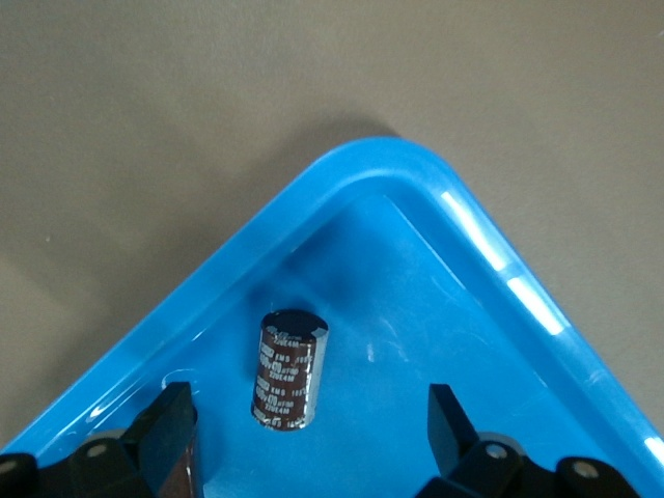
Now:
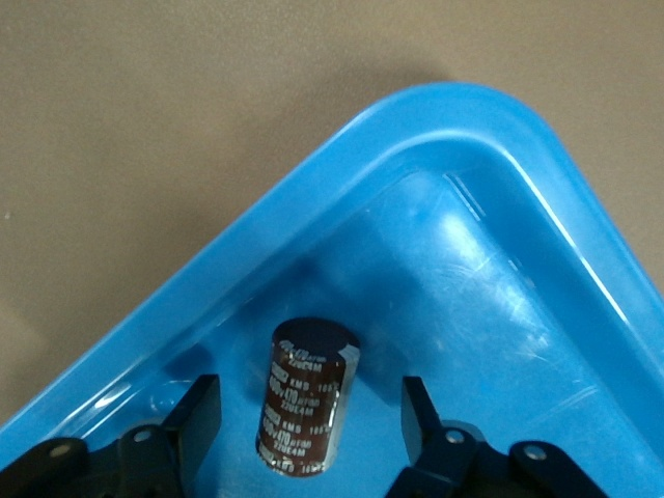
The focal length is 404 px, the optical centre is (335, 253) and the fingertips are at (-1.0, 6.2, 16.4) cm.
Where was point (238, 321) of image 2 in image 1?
[234, 312]
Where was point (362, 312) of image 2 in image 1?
[329, 303]
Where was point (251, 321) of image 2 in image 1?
[244, 313]
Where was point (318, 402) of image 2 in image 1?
[297, 371]
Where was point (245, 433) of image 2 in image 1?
[241, 403]
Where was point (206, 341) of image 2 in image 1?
[210, 330]
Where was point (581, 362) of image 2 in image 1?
[502, 337]
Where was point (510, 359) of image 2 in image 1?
[448, 335]
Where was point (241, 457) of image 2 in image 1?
[239, 424]
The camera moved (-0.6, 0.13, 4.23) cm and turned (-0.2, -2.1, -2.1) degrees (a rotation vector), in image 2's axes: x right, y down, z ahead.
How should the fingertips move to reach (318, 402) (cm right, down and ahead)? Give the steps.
In image 1: (297, 371)
Lens distortion: small
Corrected for the turn = (297, 371) rotated by (0.2, 2.1, 2.1) degrees = (308, 368)
Disparity in y = 368 - 402 = -34 px
Pixels from centre = 368 - 253 = 115 px
Depth = (focal length * move down - pixels from centre * move ahead) / disparity = (404 * 0.13 - 115 * 4.23) / (-34) = (52.52 - 486.45) / (-34) = -433.93 / (-34) = 12.8 cm
Right of the camera = (x - centre x) * depth / focal length = (318 - 335) * 12.8 / 404 = -0.5 cm
Down from the camera = (y - centre y) * depth / focal length = (402 - 253) * 12.8 / 404 = 4.7 cm
Offset = (right, down, depth) - fingertips = (-0.5, 4.7, 12.8) - (-1.0, 6.2, 16.4) = (0.5, -1.5, -3.6) cm
Between the fingers? maybe
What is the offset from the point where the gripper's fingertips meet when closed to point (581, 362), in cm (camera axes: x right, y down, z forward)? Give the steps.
In image 1: (502, 337)
Lens distortion: small
Corrected for the turn = (502, 337) rotated by (0.2, 2.1, 2.1) degrees = (516, 343)
Disparity in x = 516 - 581 = -65 px
Pixels from centre = 516 - 335 = 181 px
Depth = (focal length * move right - pixels from centre * move ahead) / disparity = (404 * (-0.6) - 181 * 4.23) / (-65) = (-242.4 - 765.63) / (-65) = -1008.03 / (-65) = 15.5 cm
Right of the camera: about 9.6 cm
Down from the camera: about 4.2 cm
Offset = (right, down, depth) - fingertips = (9.6, 4.2, 15.5) - (-1.0, 6.2, 16.4) = (10.6, -2.0, -0.9) cm
Between the fingers? no
